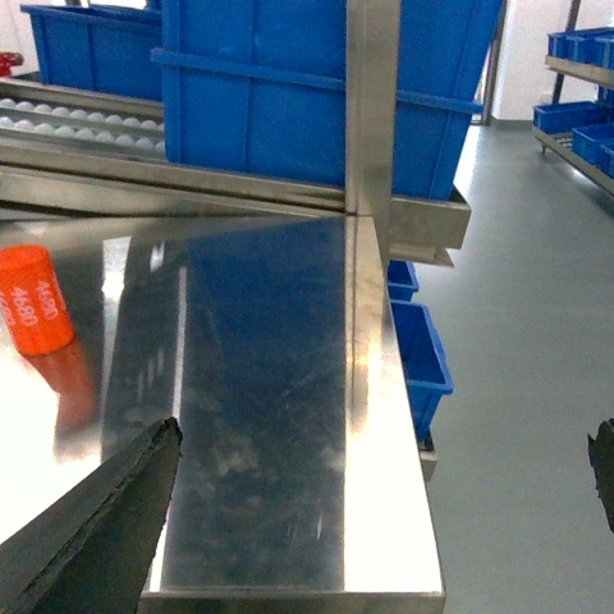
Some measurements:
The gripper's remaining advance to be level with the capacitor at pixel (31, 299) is 28.2 centimetres.
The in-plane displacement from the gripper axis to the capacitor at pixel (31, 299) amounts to 26.1 centimetres left and 12.4 centimetres down.
